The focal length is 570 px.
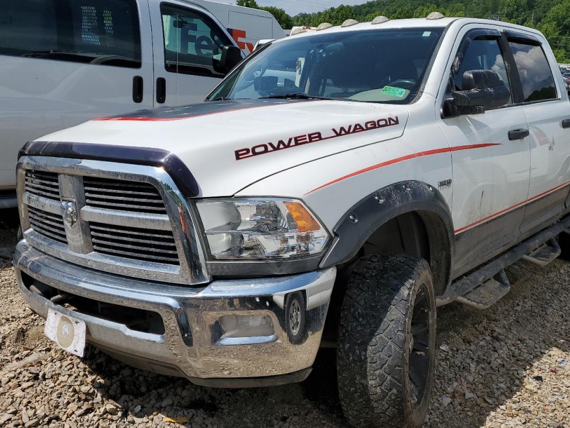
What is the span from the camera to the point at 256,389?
2.80m

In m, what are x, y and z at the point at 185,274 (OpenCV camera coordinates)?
(-0.35, 0.22, 2.04)

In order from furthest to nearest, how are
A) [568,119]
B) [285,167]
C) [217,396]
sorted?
[568,119], [217,396], [285,167]

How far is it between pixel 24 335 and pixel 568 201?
12.7 ft

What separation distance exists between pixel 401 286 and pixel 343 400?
1.73ft

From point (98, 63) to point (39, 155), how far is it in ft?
9.19

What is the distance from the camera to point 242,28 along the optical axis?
36.4 ft

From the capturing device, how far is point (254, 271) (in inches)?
79.4

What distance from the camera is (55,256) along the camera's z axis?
8.11ft

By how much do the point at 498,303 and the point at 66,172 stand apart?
3073 mm

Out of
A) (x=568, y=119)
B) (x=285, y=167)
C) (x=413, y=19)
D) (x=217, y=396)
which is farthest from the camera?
(x=568, y=119)

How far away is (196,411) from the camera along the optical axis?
2.64 metres

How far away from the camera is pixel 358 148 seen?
2.39 m

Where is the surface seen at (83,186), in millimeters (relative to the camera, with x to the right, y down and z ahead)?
(-798, -107, 2291)

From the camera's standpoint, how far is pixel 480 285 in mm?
3341

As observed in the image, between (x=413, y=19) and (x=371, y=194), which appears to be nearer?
(x=371, y=194)

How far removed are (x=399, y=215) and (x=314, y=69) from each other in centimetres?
120

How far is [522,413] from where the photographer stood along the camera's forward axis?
272cm

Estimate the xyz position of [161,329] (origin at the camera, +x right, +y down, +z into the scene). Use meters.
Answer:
(-0.46, 0.43, 2.12)

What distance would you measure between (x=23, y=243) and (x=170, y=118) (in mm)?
929

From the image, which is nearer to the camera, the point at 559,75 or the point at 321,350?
the point at 321,350

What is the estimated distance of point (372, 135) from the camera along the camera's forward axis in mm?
2506

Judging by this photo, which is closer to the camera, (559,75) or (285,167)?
(285,167)
